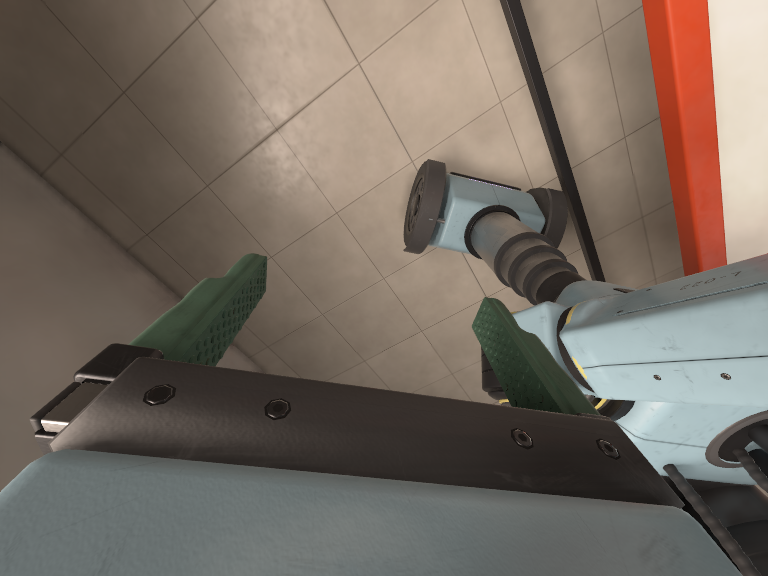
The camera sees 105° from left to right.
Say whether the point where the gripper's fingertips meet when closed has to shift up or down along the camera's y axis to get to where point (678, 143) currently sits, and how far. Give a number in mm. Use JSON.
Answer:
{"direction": "up", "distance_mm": 256}

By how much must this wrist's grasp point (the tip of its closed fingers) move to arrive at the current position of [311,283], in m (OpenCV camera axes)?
(-0.370, -0.026, 1.359)

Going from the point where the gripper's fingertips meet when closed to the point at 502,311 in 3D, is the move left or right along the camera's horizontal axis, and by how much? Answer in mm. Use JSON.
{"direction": "right", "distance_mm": 61}

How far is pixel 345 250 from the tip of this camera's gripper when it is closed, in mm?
1306

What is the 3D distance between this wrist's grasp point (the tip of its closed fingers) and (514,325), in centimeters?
6.7

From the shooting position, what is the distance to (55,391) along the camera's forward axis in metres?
0.949

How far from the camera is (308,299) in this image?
1556 mm

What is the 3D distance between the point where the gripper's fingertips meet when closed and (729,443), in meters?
0.443

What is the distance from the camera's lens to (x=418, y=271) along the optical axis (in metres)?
1.497

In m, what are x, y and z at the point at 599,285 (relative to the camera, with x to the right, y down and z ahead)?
(0.346, -0.004, 0.472)

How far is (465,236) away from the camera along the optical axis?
1022 mm

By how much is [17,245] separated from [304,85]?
1186mm

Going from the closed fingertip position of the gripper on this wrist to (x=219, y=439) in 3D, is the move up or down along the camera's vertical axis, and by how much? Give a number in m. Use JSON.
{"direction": "down", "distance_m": 0.022}

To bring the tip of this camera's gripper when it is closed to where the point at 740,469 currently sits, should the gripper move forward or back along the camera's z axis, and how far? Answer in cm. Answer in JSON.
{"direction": "forward", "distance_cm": 19.4}

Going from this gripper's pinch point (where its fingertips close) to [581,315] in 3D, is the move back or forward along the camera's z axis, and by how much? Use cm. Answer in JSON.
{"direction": "forward", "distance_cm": 10.6}

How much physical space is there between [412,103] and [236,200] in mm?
851

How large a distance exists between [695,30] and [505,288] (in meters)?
1.205

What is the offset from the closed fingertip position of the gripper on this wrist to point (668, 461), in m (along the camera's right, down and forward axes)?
(0.328, 0.195, 0.182)

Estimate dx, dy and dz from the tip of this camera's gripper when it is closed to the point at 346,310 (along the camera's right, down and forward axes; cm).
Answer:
(-20.0, 11.9, 144.3)

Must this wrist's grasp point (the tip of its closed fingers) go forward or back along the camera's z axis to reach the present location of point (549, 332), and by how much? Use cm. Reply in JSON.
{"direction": "forward", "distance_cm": 12.4}
